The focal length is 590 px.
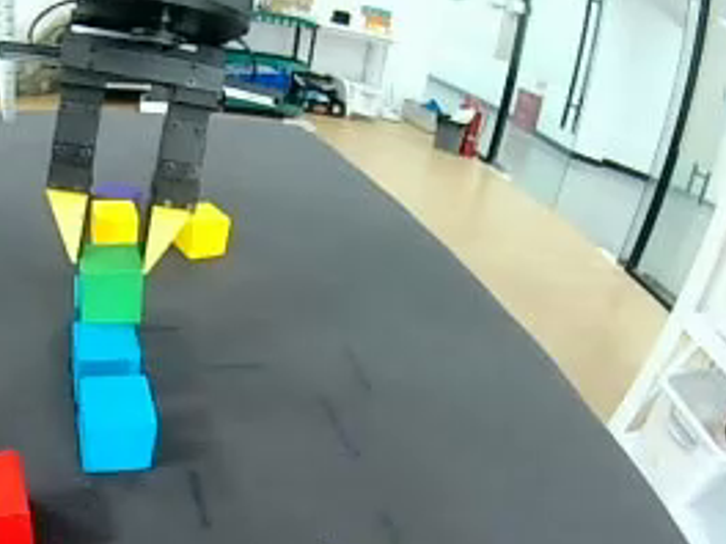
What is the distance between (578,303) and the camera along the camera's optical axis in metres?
2.65

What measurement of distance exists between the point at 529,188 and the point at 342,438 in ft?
14.27

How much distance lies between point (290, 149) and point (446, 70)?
4.71m

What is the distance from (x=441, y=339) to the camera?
1.334 ft

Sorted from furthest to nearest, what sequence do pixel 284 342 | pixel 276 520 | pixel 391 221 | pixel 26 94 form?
pixel 26 94, pixel 391 221, pixel 284 342, pixel 276 520

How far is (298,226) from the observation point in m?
0.50

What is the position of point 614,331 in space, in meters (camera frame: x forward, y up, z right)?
(2.547, -0.214, 1.209)

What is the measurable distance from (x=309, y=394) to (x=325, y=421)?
0.82 inches

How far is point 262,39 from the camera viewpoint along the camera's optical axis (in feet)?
13.52

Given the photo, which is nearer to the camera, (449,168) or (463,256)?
(463,256)

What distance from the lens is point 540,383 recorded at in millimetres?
401

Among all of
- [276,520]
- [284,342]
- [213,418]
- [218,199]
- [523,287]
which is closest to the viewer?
[276,520]

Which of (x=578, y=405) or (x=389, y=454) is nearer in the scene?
(x=389, y=454)

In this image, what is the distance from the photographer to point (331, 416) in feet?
0.98

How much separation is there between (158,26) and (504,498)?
278 millimetres

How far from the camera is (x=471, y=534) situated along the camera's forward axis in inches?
10.18

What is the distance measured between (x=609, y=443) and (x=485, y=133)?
464.8 cm

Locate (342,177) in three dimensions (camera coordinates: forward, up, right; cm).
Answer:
(65.9, 10.6, -2.0)

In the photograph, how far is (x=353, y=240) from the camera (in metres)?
0.51

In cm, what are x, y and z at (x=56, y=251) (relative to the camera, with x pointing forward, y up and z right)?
(36.0, 1.8, -20.7)

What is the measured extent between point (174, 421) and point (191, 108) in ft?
0.50

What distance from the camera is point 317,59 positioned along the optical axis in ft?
15.04

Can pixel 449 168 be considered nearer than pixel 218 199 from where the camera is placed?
No
